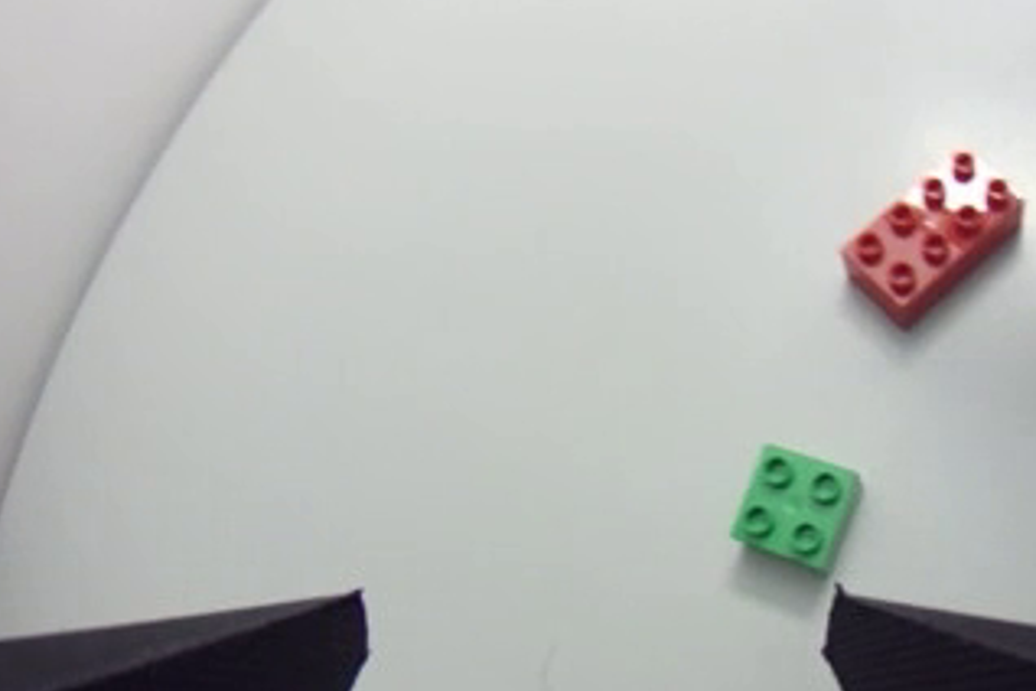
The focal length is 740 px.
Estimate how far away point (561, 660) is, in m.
0.25
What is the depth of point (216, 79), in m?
0.55
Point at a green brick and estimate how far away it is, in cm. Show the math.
Pixel: (799, 503)
Edges: (777, 558), (814, 460)
Size in pixels = sqrt((814 - 777)^2 + (558 - 460)^2) = 105 px
Actual size ≈ 3.1 cm
Distance = focal length * actual size / size in pixels = 740 * 3.1 / 105 = 21.8 cm
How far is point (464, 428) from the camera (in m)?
0.30
